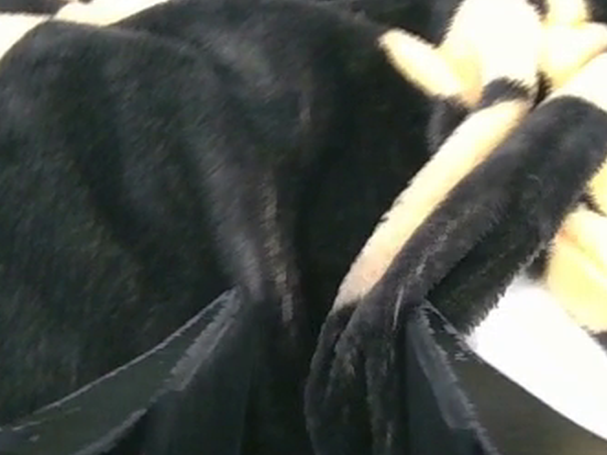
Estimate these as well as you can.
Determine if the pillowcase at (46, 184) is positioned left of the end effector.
Yes.

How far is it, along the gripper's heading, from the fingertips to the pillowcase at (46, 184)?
~2.8 centimetres.

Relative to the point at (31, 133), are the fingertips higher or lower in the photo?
Lower.

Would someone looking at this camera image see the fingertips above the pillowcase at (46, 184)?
No.

